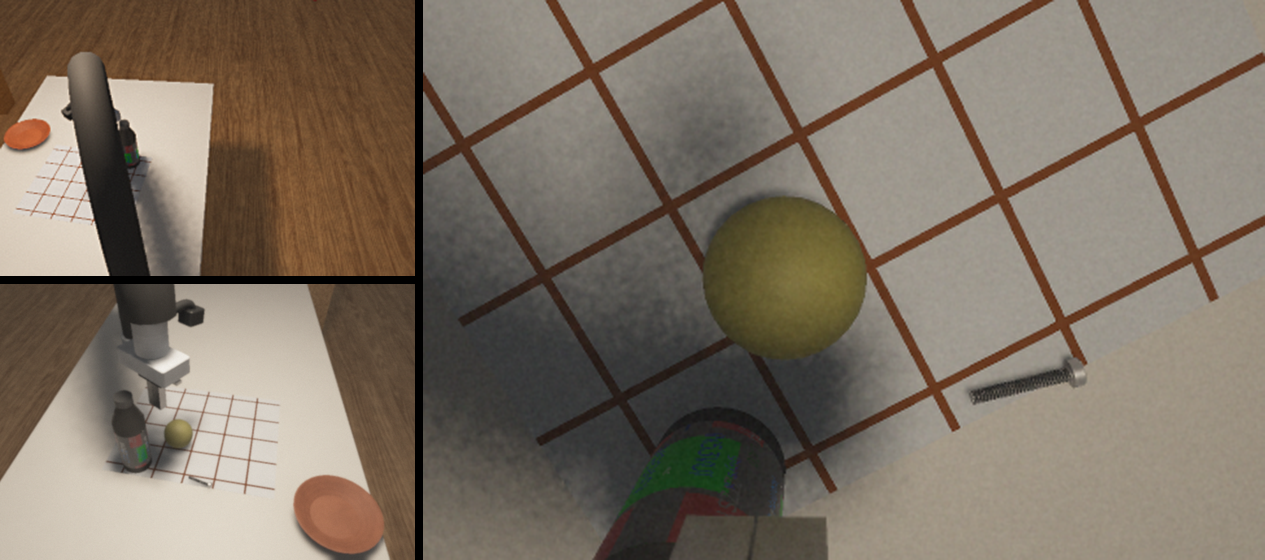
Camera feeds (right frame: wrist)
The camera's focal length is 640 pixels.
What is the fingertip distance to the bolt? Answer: about 15.6 centimetres
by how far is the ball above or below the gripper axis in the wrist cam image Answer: 4.6 centimetres up
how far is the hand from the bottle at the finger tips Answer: about 7.0 centimetres
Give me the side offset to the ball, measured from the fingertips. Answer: 0.3 centimetres to the right
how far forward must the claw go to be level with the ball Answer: about 7.0 centimetres
